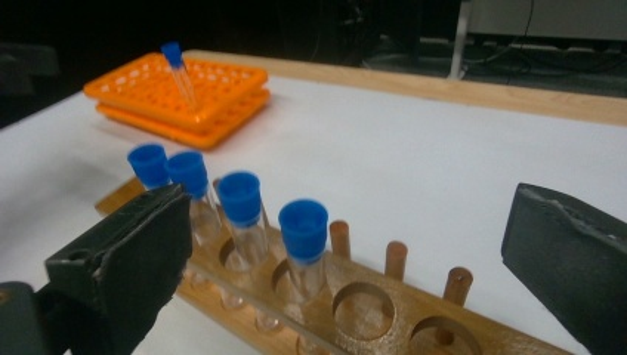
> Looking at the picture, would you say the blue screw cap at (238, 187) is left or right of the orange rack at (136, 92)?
right
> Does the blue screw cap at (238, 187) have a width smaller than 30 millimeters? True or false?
true
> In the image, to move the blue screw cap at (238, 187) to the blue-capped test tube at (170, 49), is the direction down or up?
up
